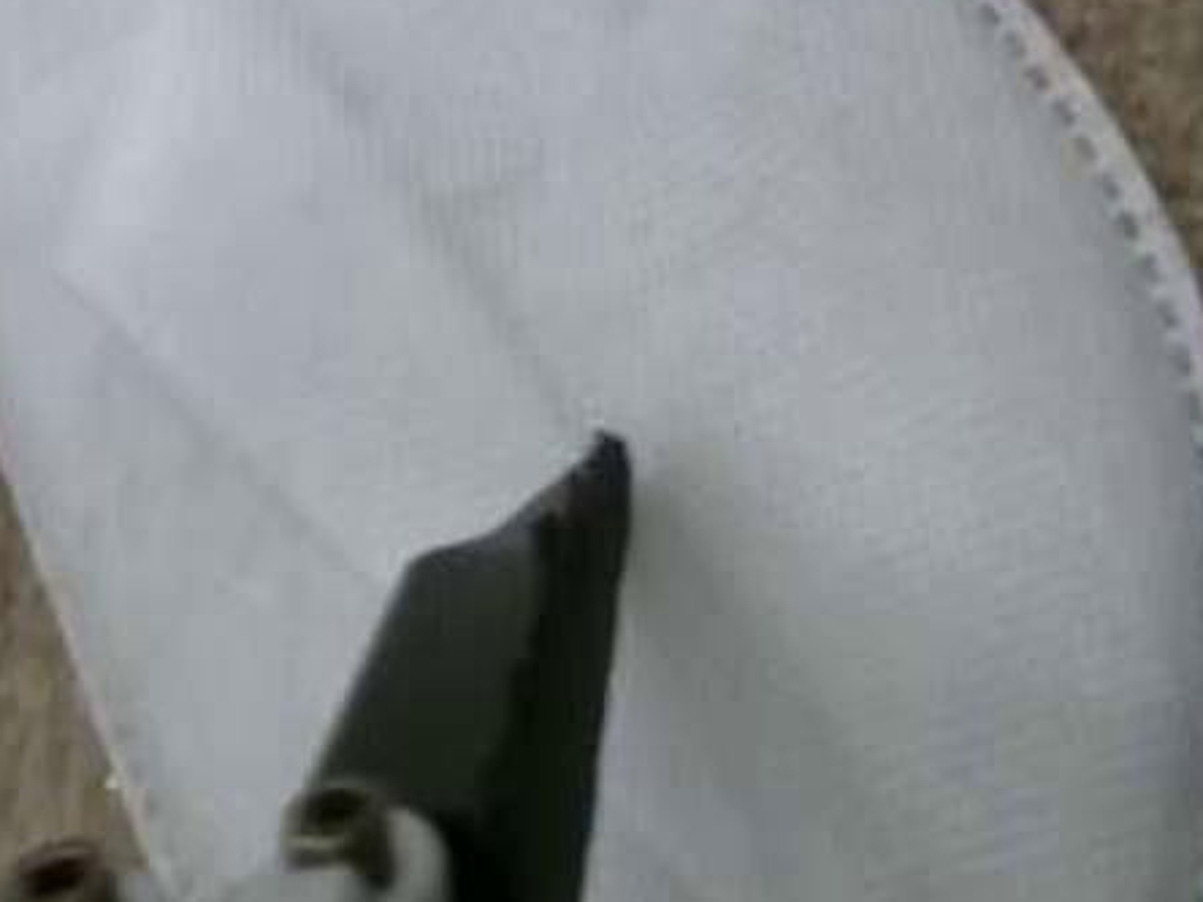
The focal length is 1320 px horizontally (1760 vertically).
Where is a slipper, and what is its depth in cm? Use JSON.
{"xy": [586, 172], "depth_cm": 14.0}
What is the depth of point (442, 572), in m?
0.098
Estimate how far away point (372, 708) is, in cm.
8.7
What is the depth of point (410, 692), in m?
0.088
